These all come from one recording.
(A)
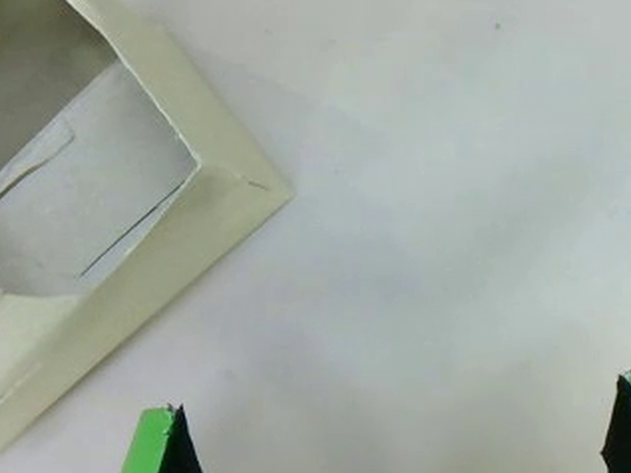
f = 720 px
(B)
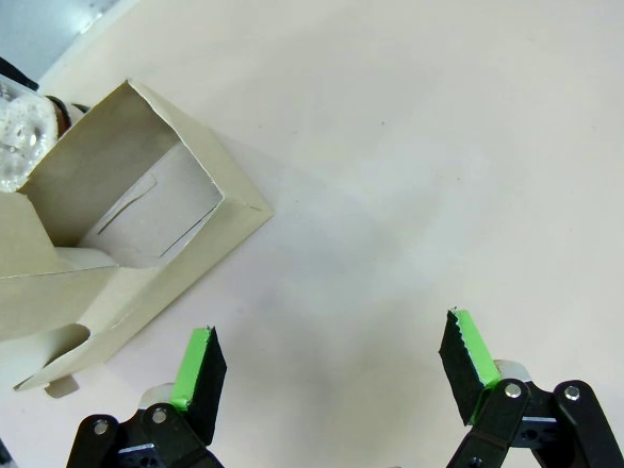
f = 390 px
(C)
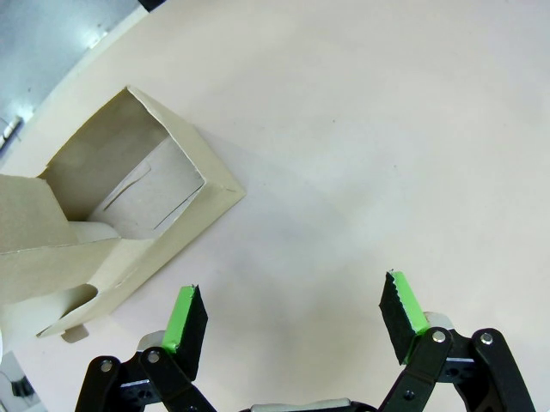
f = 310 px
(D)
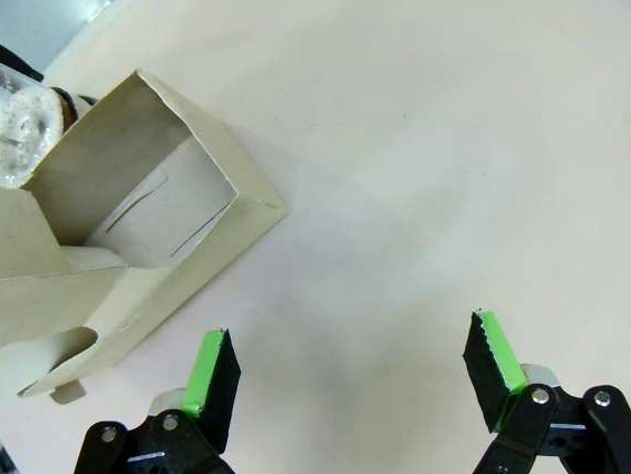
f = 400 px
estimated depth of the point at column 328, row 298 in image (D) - 239 millimeters
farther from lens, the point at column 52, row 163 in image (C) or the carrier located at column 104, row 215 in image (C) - The carrier located at column 104, row 215 in image (C)
